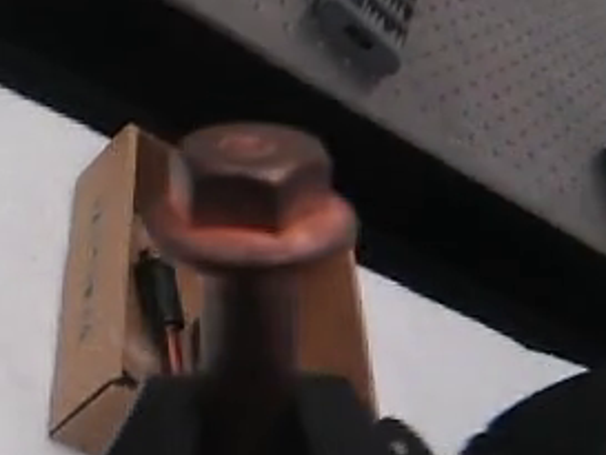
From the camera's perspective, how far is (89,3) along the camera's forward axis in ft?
1.992

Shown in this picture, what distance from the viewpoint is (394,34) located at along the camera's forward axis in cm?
73.4

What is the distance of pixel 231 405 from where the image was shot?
0.105m

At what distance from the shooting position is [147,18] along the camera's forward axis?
0.621 meters

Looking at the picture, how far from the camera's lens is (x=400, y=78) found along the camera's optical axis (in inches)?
29.85

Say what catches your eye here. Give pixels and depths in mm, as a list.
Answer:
- bolt (247, 209): 98 mm

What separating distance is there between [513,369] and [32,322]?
1.222 feet

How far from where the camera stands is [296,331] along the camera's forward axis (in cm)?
10.6

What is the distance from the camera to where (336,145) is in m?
0.712

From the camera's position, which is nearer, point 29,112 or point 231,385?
point 231,385

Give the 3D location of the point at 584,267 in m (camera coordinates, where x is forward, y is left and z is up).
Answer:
(0.836, -0.209, -0.029)

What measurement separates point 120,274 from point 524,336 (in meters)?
0.422

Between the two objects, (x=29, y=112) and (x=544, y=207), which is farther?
(x=544, y=207)

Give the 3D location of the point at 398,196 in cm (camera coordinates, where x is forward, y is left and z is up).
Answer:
(75.4, -6.5, 2.2)

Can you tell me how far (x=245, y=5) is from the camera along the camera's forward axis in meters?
0.666

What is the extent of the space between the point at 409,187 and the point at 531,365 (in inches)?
5.78

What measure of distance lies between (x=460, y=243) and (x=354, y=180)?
0.107 m

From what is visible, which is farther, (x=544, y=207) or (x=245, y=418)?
(x=544, y=207)
